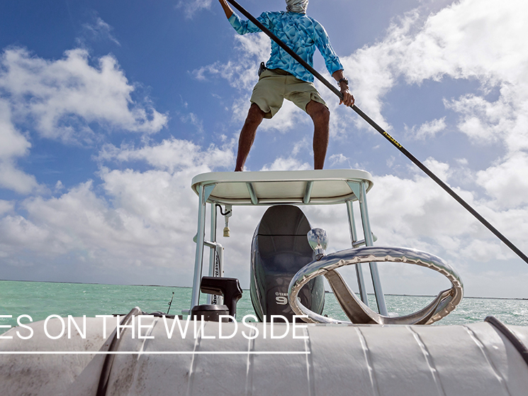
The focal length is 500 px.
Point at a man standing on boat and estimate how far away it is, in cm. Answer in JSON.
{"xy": [288, 69], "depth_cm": 319.3}
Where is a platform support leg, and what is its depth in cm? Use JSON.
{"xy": [371, 243], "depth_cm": 253.1}
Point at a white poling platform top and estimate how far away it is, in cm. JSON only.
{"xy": [283, 186], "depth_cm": 305.6}
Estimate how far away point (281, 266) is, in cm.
295.6
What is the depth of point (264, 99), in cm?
318.3
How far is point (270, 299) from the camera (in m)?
2.87
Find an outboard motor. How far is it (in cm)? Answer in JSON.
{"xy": [282, 262], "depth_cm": 296.8}
